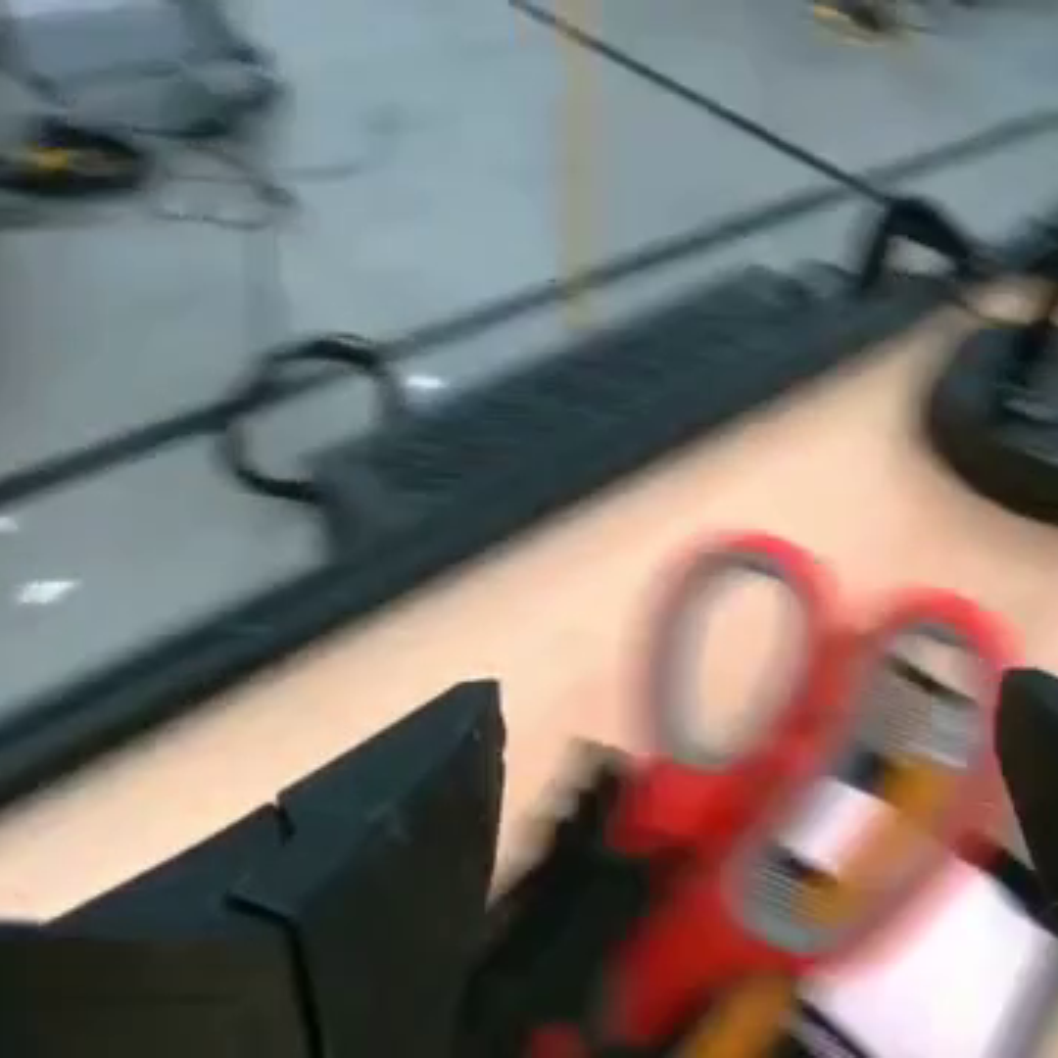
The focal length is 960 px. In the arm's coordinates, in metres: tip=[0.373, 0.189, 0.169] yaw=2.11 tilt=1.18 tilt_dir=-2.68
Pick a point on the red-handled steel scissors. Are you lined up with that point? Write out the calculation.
Red-handled steel scissors: at (750, 921)
Going straight down, the gripper lands at: (631, 1009)
Error right in the picture ≈ 0.018 m
Error up in the picture ≈ 0.009 m
Picture right, in the arm's axes = (cos(yaw), sin(yaw)) = (cos(2.11), sin(2.11)) = (-0.513, 0.858)
Picture up, in the arm's axes = (-sin(yaw), cos(yaw)) = (-0.858, -0.513)
Move = error right × picture right + error up × picture up = 0.018 × (-0.513, 0.858) + 0.009 × (-0.858, -0.513) = (-0.017, 0.011) m
Goal = tip + move = (0.373, 0.189) + (-0.017, 0.011) = (0.356, 0.200) m
Length of the move = √((-0.017)² + 0.011²) = 0.02025 m
Lined up (within 0.02 m)? 0.02025 ≥ 0.02, so no
